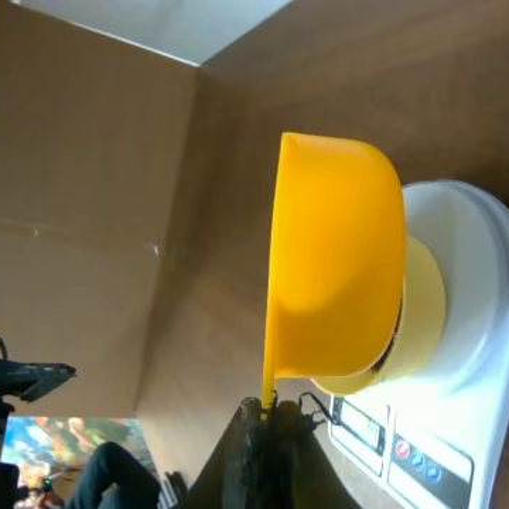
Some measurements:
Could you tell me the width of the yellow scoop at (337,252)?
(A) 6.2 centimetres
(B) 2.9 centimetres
(B)
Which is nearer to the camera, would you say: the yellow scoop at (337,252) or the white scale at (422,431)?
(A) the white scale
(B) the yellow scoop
(B)
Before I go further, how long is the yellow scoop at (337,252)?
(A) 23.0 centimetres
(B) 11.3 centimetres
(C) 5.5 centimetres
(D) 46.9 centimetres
(C)
